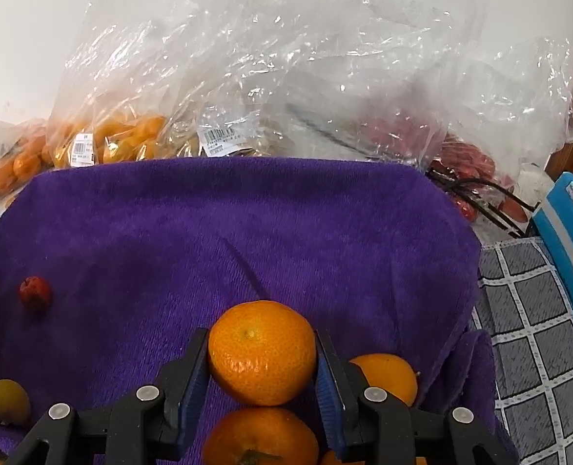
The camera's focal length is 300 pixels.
Which sits further from the lens, the surface at <275, 168> or the surface at <64, 143>?
the surface at <64, 143>
Tell me how far into the scene the surface at <463, 318> sits, measured from the camera. Give it in cm.
11.6 centimetres
For this image, determine the depth of the surface at <81, 358>. Give it in cm.
12.6 centimetres
